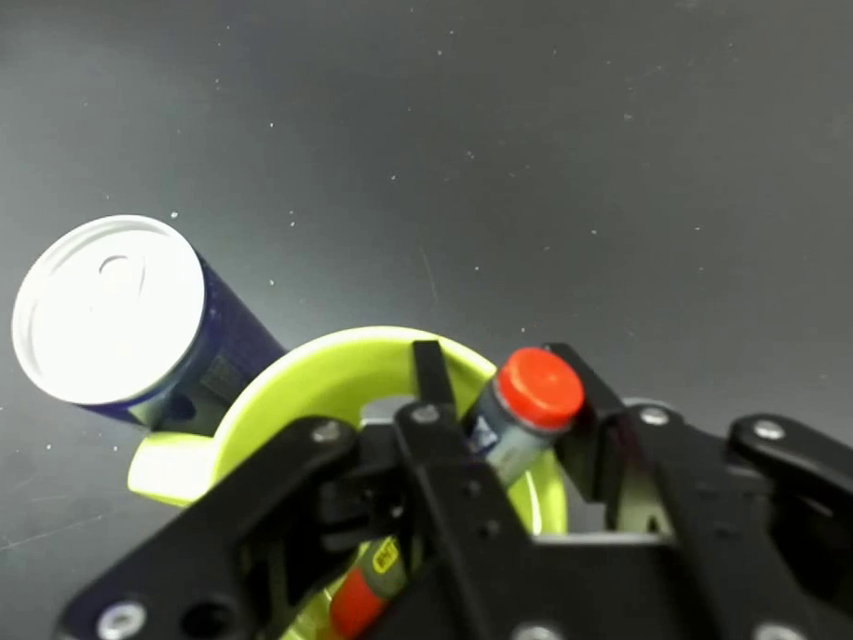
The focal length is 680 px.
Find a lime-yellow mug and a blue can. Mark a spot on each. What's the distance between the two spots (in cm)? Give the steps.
Lime-yellow mug: pixel (347, 368), depth ≈ 16.5 cm
Blue can: pixel (144, 345), depth ≈ 16.7 cm
Offset across the image ≈ 5.0 cm
Depth offset = 16.7 − 16.5 = 0.2 cm
Distance = √(offset across the image² + depth offset²) = √(5.0² + 0.2²) = 5.0 cm
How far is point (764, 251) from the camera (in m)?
0.26
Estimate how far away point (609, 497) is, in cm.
13.1
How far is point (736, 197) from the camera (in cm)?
26.7
